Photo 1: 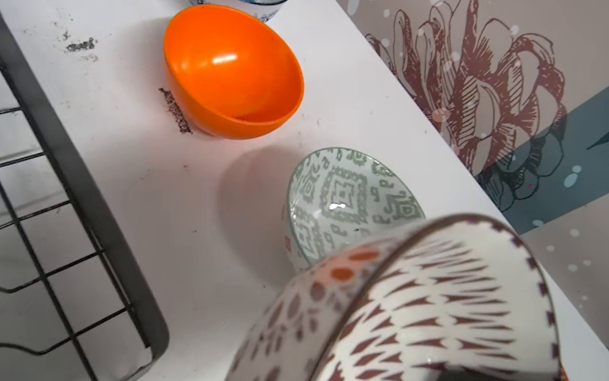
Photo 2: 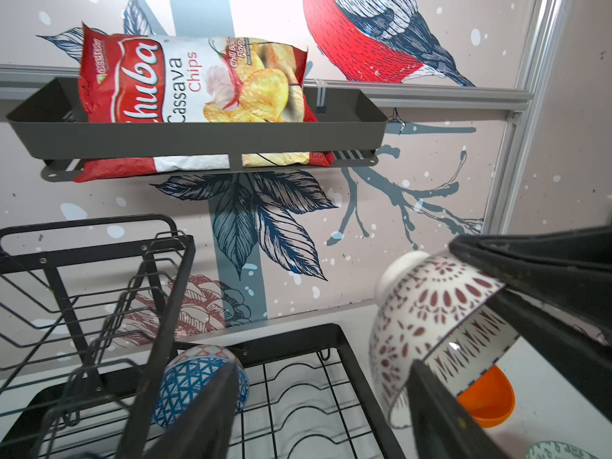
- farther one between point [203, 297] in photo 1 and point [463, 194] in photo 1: point [463, 194] in photo 1
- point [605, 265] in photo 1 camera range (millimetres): 502
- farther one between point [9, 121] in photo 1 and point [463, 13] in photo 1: point [463, 13] in photo 1
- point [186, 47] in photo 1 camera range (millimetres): 300
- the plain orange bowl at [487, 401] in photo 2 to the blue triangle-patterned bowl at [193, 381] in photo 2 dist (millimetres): 394
